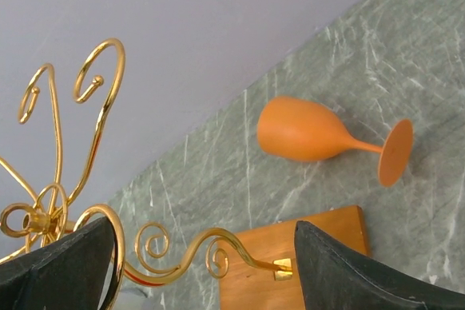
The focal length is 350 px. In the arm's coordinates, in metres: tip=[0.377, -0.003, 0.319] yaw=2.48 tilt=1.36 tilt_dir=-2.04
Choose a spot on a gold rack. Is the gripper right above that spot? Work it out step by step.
Gold rack: at (46, 224)
Spot straight below the gripper: (412, 288)
Offset right in the image ≈ -0.136 m
Offset up in the image ≈ 0.026 m
Image right, in the arm's axes = (cos(yaw), sin(yaw)) = (cos(2.48), sin(2.48)) = (-0.789, 0.614)
Image up, in the arm's axes = (-sin(yaw), cos(yaw)) = (-0.614, -0.789)
Move = offset right × image right + offset up × image up = -0.136 × (-0.789, 0.614) + 0.026 × (-0.614, -0.789) = (0.091, -0.104) m
Target = tip + move = (0.377, -0.003) + (0.091, -0.104) = (0.468, -0.107) m
Distance to move = √(0.091² + (-0.104)²) = 0.138 m
Lined up (within 0.02 m)? 0.138 ≥ 0.02, so no
